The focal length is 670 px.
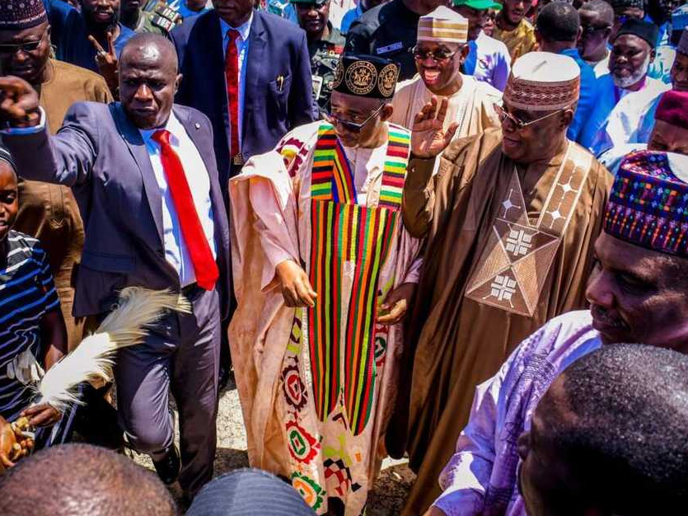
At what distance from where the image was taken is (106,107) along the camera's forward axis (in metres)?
2.88

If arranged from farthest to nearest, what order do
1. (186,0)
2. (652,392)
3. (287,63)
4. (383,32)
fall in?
1. (186,0)
2. (383,32)
3. (287,63)
4. (652,392)

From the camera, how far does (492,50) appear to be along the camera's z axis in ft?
18.6

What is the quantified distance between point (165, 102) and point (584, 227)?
1.91 meters

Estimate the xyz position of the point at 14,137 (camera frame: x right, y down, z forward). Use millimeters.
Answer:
(-1101, -403, 2218)

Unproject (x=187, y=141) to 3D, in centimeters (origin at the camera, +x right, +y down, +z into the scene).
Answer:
(-73, -55, 311)

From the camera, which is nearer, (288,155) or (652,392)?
(652,392)

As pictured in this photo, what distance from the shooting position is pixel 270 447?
3.54 m

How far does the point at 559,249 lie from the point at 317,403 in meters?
1.38

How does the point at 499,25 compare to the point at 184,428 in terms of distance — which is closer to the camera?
the point at 184,428

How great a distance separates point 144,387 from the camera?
3015mm

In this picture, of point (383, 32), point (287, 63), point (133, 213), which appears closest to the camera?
point (133, 213)

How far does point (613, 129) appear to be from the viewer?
462cm

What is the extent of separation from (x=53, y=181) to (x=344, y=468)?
1935 millimetres

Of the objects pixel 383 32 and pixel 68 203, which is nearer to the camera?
pixel 68 203

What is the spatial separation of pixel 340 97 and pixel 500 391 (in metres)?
1.62

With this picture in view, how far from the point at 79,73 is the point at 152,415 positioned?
6.72 ft

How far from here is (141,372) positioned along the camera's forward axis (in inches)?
118

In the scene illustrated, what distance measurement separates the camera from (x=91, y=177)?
277cm

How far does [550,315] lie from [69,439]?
8.14 feet

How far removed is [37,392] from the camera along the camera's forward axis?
9.10 ft

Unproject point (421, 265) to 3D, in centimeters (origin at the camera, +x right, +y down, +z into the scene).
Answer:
(37, 4, 316)

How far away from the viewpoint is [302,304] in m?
2.95
